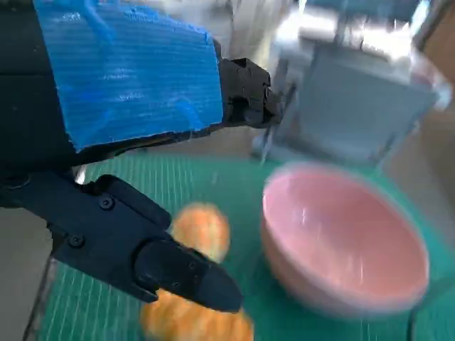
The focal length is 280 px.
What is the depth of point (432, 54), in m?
2.943
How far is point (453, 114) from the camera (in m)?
2.992
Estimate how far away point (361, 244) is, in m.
0.378
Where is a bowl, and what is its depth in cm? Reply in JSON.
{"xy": [342, 249], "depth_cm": 39.0}
